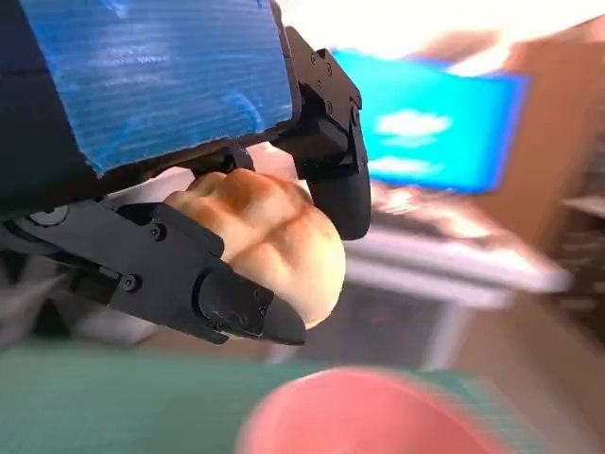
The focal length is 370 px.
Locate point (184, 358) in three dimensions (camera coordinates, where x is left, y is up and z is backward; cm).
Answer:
(13.5, -15.0, -42.8)

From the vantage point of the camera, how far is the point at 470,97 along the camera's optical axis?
44.16 inches

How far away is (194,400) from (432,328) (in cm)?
108.6

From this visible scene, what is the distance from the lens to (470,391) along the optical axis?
501 millimetres

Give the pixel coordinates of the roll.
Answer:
(278, 241)

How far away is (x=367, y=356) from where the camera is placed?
1.30 metres

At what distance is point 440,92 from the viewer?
1.12 m

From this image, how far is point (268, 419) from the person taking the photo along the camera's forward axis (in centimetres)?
25.9

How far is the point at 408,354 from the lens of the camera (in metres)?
1.30

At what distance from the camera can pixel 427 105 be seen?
1131 millimetres

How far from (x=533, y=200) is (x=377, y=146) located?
220.4 cm

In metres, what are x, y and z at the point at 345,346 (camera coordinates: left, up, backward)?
(-0.156, -0.413, -1.306)

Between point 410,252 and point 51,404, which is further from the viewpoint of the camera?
point 410,252

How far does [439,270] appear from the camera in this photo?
1.01 m

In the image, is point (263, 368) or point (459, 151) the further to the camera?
point (459, 151)

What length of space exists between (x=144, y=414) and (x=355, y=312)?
101.1 centimetres

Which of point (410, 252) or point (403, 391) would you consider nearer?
point (403, 391)

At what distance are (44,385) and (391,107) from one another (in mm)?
1079
